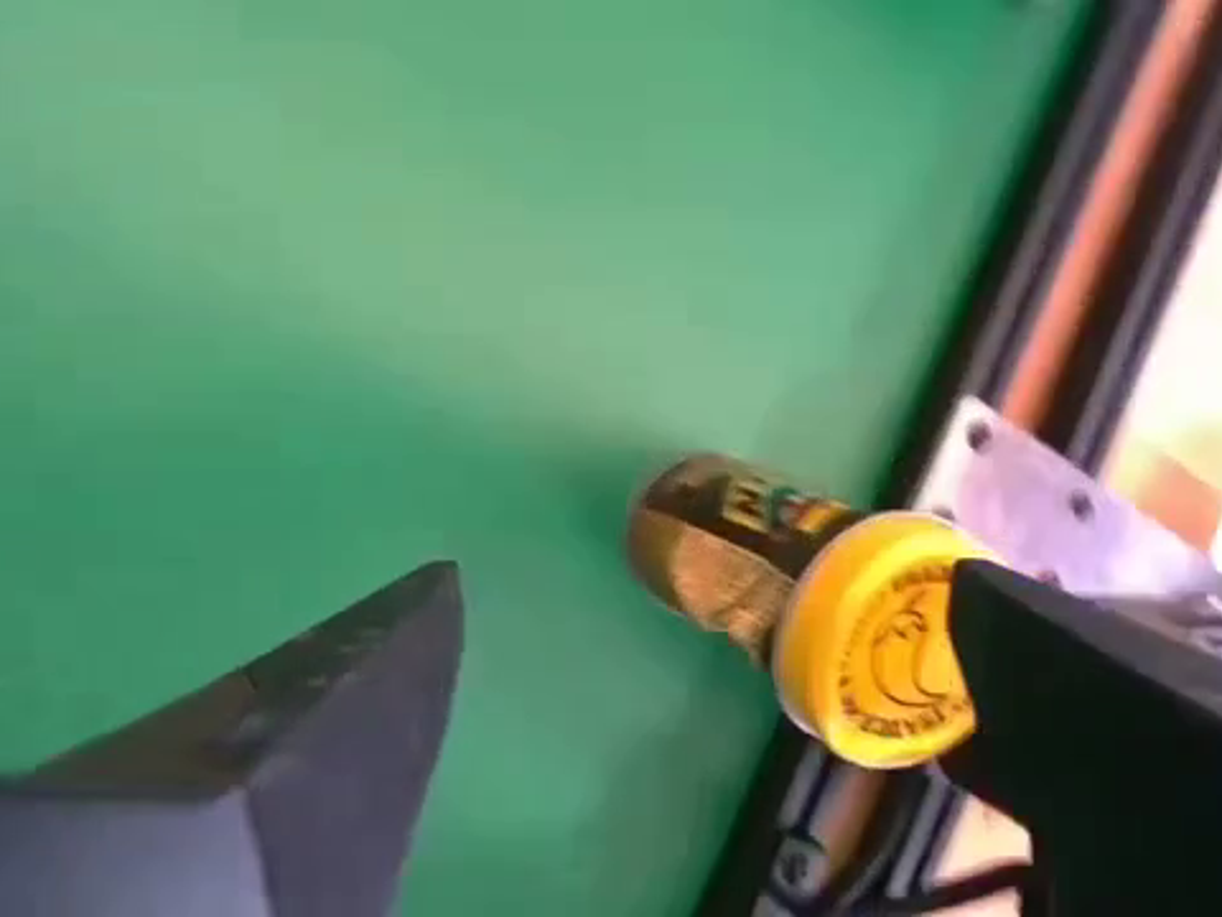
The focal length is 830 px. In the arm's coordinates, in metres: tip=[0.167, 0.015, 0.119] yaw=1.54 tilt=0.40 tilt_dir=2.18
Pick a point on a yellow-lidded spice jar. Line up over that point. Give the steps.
Yellow-lidded spice jar: pixel (813, 612)
Going straight down, the gripper lands at: (527, 463)
Gap right in the image ≈ 0.040 m
Gap up in the image ≈ -0.020 m
Image right, in the arm's axes = (cos(yaw), sin(yaw)) = (cos(1.54), sin(1.54)) = (0.031, 1.000)
Image up, in the arm's axes = (-sin(yaw), cos(yaw)) = (-1.000, 0.031)
Move = gap right * image right + gap up * image up = 0.040 * (0.031, 1.000) + (-0.020) * (-1.000, 0.031) = (0.021, 0.039) m
New position = tip + move = (0.167, 0.015) + (0.021, 0.039) = (0.188, 0.054) m
Distance to move = sqrt(0.021^2 + 0.039^2) = 0.044 m
Lined up before the move (within 0.02 m)? 0.044 >= 0.02, so no
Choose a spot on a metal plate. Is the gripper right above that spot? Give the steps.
Metal plate: pixel (1042, 497)
Going straight down, the gripper lands at: (527, 463)
Gap right in the image ≈ 0.162 m
Gap up in the image ≈ -0.014 m
Image right, in the arm's axes = (cos(yaw), sin(yaw)) = (cos(1.54), sin(1.54)) = (0.031, 1.000)
Image up, in the arm's axes = (-sin(yaw), cos(yaw)) = (-1.000, 0.031)
Move = gap right * image right + gap up * image up = 0.162 * (0.031, 1.000) + (-0.014) * (-1.000, 0.031) = (0.019, 0.162) m
New position = tip + move = (0.167, 0.015) + (0.019, 0.162) = (0.186, 0.177) m
Distance to move = sqrt(0.019^2 + 0.162^2) = 0.163 m
Lined up (within 0.02 m)? 0.163 >= 0.02, so no
